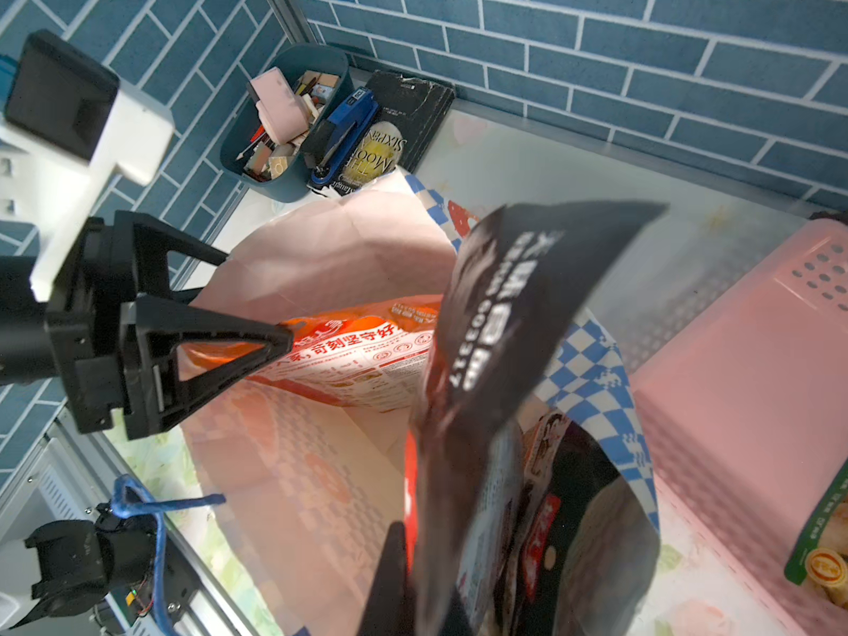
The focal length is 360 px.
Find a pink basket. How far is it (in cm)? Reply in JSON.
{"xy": [758, 391], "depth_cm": 35.7}
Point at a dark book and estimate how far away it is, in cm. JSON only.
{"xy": [414, 100], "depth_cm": 55.9}
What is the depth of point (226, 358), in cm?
19.9
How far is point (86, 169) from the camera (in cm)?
13.9
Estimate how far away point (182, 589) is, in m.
0.461
